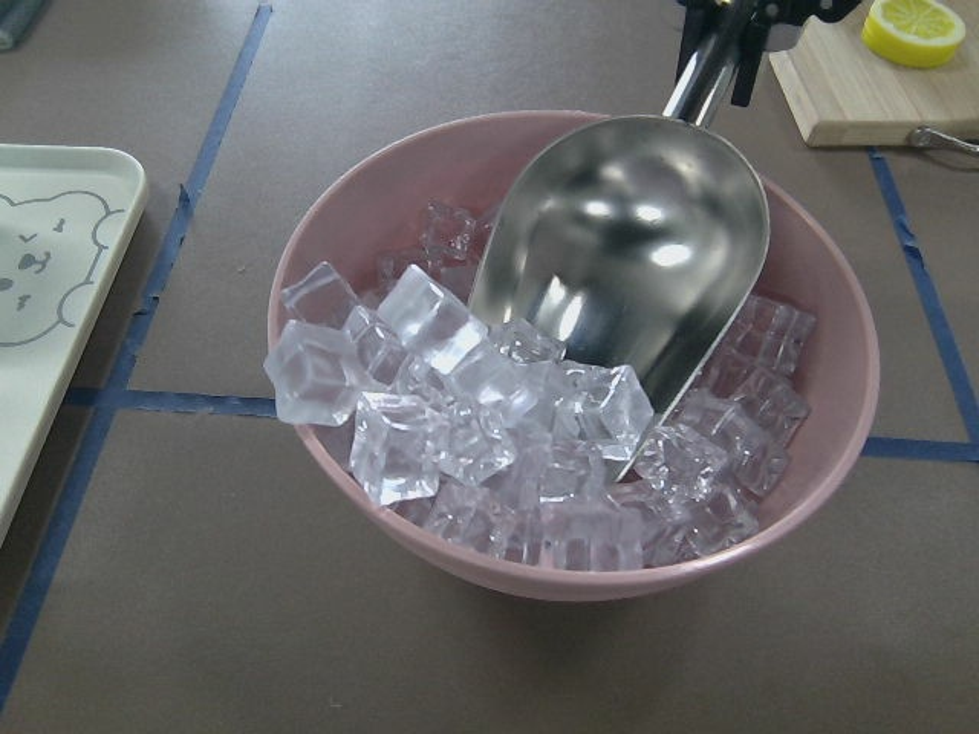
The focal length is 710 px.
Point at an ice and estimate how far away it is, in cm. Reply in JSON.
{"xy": [314, 370], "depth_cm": 22.1}
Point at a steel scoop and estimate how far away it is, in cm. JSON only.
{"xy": [627, 248], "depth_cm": 24.9}
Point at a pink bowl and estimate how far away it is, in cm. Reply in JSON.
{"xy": [464, 161], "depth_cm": 29.7}
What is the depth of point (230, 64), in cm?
46.1
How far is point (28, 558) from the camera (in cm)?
28.4
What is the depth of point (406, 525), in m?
0.205
